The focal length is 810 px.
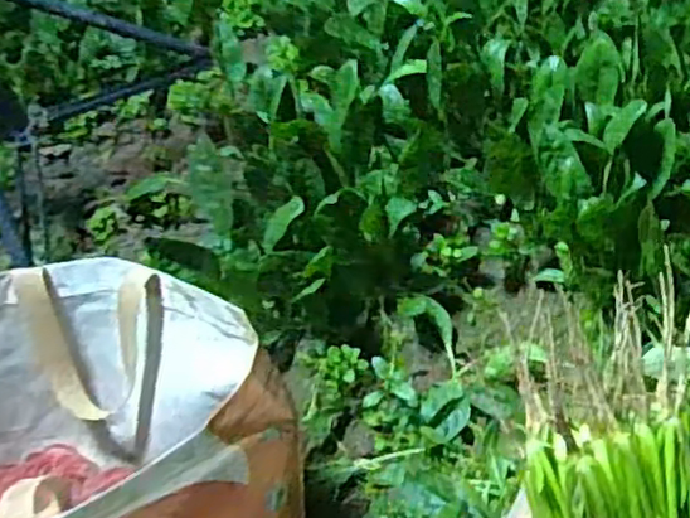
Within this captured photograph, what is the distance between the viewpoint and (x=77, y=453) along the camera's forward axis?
0.885 meters

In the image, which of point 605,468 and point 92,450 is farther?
point 92,450

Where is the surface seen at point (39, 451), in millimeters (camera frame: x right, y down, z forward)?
(-282, 181, 897)

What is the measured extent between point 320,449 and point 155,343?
19.5 cm

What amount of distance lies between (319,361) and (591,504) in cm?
55.6

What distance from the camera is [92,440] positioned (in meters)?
0.871

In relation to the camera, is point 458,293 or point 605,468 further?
point 458,293

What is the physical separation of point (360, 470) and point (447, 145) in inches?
14.24

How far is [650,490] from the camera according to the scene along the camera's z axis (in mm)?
354

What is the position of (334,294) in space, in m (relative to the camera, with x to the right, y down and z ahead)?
(-0.006, 0.037, 0.929)

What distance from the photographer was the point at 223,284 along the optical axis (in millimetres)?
882

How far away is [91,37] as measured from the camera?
1.218 m

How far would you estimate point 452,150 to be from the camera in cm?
93.1

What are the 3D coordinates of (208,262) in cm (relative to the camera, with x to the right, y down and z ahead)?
(-12.9, 0.1, 87.5)

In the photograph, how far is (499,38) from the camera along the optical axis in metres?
0.885

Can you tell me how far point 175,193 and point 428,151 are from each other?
33.7cm

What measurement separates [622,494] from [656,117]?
1.744 feet

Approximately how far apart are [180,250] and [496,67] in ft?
1.227

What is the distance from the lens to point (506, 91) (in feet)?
2.944

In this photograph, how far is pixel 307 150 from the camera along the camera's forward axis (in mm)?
833
